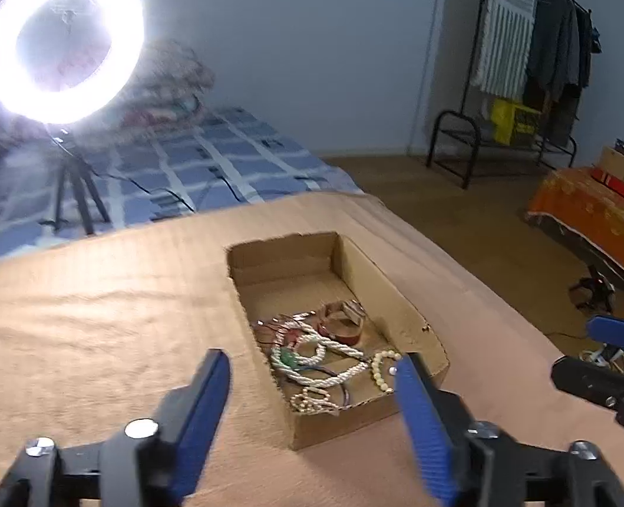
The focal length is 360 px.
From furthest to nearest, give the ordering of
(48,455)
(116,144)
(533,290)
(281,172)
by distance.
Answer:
(533,290)
(116,144)
(281,172)
(48,455)

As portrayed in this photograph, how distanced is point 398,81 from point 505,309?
6.091 feet

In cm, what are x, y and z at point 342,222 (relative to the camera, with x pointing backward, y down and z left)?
(-66.8, -5.7, -5.6)

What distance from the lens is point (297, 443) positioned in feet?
0.95

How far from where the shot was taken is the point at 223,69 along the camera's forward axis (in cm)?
150.0

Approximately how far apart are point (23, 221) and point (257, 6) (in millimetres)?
1379

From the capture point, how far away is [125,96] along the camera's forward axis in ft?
3.11

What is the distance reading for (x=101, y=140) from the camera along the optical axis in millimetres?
979

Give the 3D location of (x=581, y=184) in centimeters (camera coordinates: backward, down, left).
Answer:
(-136.8, -34.4, -128.9)

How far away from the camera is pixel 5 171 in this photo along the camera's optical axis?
2.715 feet

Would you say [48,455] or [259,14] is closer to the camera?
[48,455]

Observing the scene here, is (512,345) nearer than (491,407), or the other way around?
(491,407)

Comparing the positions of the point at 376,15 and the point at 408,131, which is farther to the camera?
the point at 408,131

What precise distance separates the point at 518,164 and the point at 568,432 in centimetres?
265.7

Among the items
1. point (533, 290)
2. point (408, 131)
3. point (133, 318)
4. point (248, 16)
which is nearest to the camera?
point (133, 318)

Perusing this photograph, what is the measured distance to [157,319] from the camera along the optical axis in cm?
41.8

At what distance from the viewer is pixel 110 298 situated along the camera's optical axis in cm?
43.6

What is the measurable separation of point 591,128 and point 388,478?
129.54 inches

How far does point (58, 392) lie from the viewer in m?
0.30

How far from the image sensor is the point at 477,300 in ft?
1.68

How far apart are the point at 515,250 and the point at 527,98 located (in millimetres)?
1465

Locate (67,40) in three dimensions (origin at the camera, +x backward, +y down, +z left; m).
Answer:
(-0.404, -0.342, 0.384)

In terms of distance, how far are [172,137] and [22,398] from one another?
38.86 inches
